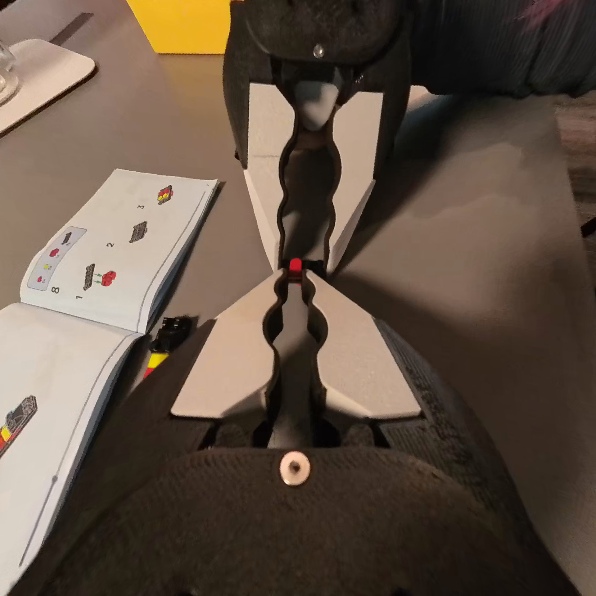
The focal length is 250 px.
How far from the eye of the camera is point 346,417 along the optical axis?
0.224ft

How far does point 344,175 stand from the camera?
140 mm

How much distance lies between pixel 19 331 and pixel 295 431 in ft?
0.612

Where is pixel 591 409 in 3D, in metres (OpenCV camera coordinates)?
(0.153, 0.058, 0.131)

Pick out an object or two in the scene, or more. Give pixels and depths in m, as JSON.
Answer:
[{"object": "yellow box", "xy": [180, 25], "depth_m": 0.274}]

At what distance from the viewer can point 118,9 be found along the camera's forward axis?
0.365 meters

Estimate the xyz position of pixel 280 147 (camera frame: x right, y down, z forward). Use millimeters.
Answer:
(-9, -82, 137)

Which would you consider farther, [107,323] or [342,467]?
[107,323]

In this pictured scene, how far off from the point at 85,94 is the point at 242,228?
281 millimetres

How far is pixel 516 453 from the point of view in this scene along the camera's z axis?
12.6cm

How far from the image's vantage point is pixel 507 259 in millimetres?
167

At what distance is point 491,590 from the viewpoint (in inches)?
1.46

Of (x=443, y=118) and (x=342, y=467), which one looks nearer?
(x=342, y=467)

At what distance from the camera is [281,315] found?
11.8 centimetres

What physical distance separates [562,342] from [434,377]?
133mm

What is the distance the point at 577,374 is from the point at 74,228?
347 mm

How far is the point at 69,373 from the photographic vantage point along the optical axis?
0.482 feet

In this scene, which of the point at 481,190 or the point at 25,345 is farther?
the point at 481,190
